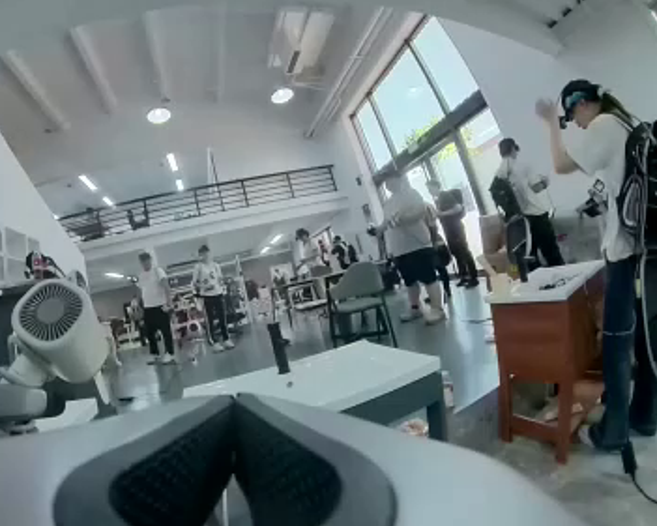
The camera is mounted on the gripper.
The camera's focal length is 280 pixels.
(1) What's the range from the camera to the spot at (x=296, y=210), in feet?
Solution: 22.4 feet.
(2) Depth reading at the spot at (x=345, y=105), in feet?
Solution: 20.9 feet.
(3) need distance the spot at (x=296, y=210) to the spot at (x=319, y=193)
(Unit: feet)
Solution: 2.5 feet.
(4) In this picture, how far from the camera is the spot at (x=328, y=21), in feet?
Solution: 14.3 feet.
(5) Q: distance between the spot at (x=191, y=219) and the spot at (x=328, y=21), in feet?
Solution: 16.4 feet.
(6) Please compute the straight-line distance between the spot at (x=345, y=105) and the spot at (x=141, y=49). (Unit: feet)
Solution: 15.8 feet.
